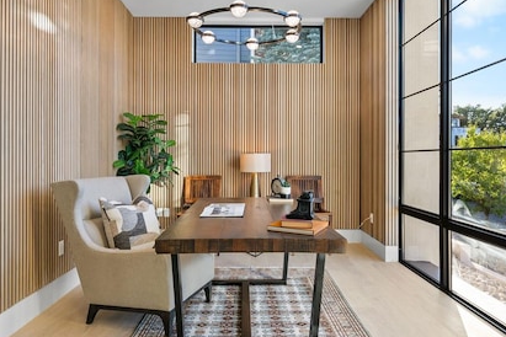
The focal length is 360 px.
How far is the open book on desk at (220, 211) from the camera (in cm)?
250.6
